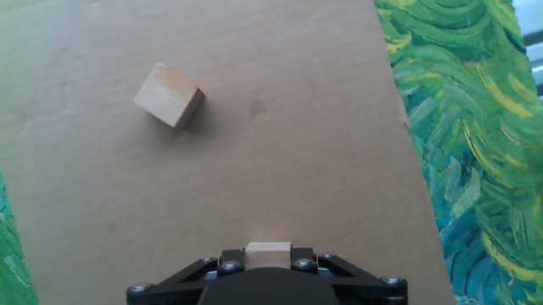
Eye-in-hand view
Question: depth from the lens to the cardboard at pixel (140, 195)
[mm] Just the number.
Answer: 272

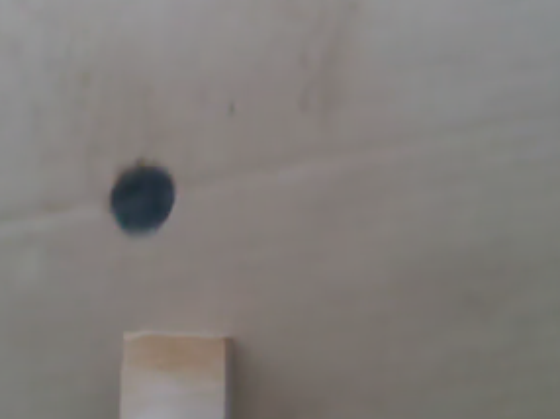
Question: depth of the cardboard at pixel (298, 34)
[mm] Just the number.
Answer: 293

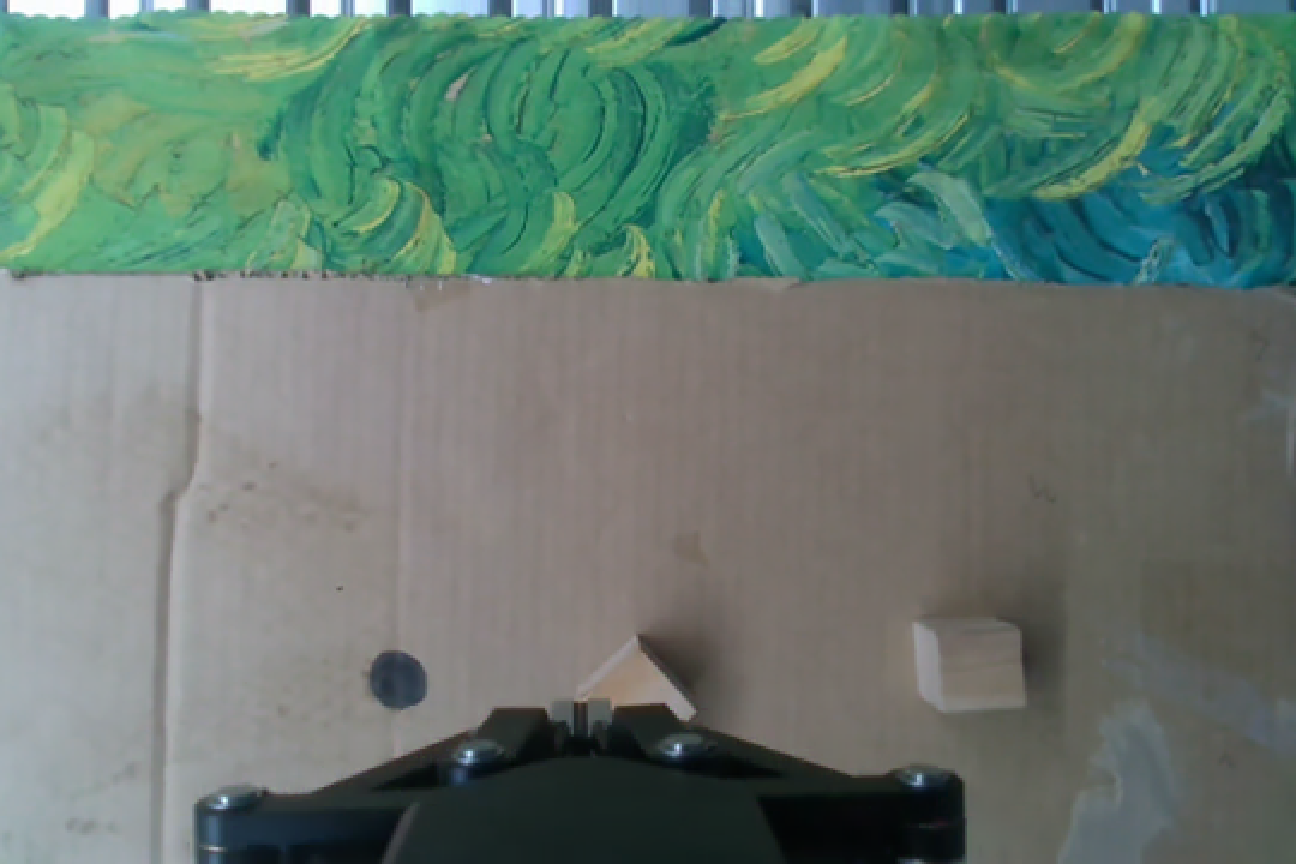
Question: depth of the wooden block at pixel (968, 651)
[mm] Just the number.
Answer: 387

